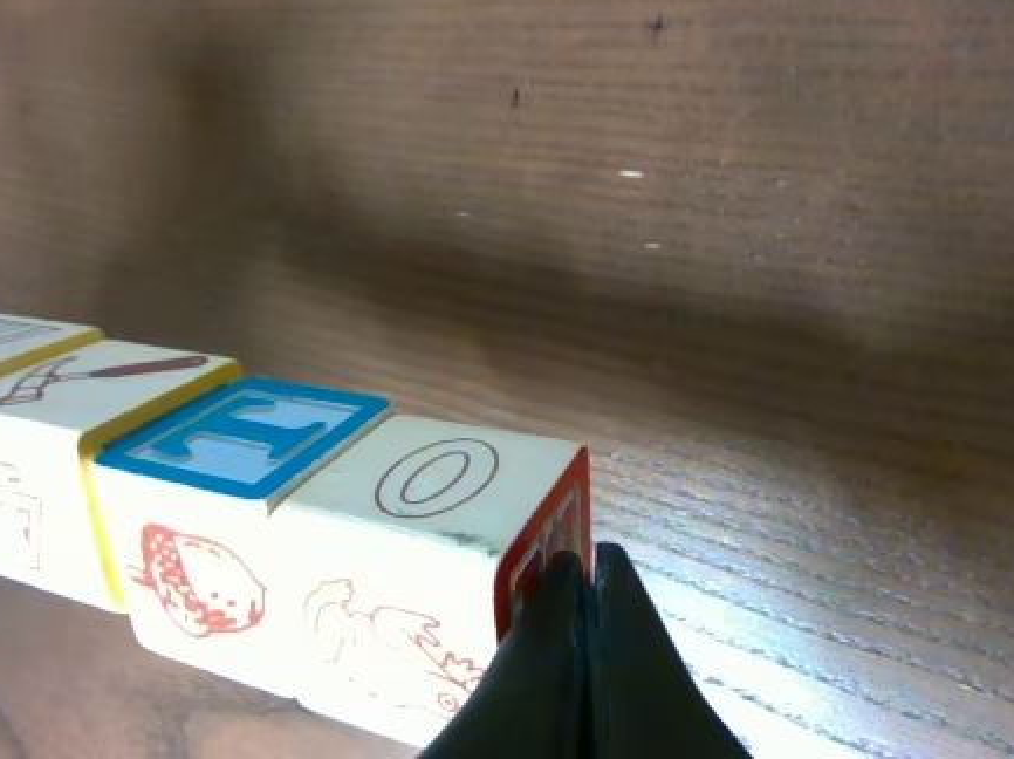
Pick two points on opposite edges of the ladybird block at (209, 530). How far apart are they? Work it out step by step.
Real size ≈ 4.3 cm
Endpoints: (167, 655), (260, 379)
Size in pixels = √((260 − 167)² + (655 − 379)²) = 291 px
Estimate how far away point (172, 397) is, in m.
0.120
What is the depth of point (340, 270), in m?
0.209
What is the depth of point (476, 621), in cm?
8.6
